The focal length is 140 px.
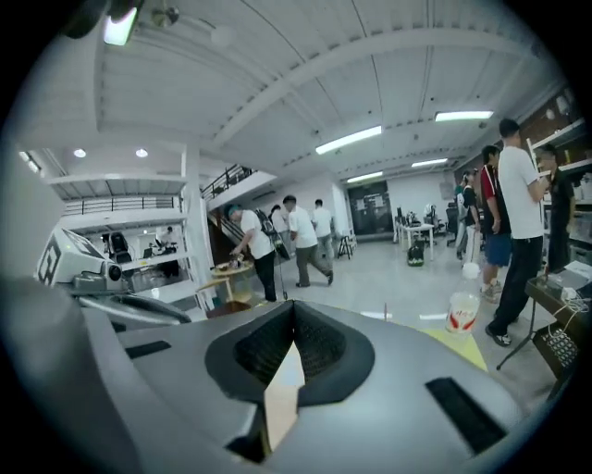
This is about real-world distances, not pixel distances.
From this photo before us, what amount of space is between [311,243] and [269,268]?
80.5 cm

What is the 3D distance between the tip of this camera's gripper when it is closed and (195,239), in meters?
1.950

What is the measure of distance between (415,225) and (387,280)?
1.722m

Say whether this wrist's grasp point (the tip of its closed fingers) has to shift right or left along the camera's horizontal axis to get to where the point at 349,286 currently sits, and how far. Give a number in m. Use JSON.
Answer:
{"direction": "right", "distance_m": 0.905}

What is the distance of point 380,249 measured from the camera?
4.110m

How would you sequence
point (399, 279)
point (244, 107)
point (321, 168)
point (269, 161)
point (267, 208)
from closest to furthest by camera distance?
1. point (244, 107)
2. point (399, 279)
3. point (269, 161)
4. point (321, 168)
5. point (267, 208)

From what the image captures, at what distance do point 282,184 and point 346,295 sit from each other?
14.002 ft

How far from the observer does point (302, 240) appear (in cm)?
225.6

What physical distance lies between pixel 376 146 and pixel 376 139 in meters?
0.402

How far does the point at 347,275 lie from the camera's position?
2691mm

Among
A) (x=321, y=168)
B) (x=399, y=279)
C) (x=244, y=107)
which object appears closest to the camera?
(x=244, y=107)

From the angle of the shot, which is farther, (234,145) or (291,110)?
(234,145)

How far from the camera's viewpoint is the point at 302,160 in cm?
352.2

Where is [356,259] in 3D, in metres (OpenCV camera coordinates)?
(1.649, 0.725, 3.625)

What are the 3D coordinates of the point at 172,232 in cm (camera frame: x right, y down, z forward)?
(-527.2, -2.2, 476.8)

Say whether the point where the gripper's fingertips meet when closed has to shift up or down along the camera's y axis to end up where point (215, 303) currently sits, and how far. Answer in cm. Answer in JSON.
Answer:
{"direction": "down", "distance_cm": 93.2}

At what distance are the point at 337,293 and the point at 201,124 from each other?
343.9cm

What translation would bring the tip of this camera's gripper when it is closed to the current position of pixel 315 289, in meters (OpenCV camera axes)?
(0.349, 0.944, 2.261)

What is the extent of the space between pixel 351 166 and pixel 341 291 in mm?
3966

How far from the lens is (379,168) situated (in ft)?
13.228

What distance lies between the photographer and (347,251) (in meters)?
3.884

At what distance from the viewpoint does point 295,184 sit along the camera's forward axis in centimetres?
478.8

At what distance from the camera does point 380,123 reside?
6.769 ft

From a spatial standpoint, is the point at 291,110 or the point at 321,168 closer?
the point at 291,110

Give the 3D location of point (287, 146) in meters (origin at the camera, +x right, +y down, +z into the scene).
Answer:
(-0.207, -1.902, 2.769)

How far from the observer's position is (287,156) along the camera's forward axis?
321.6 centimetres

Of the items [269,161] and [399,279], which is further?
[269,161]
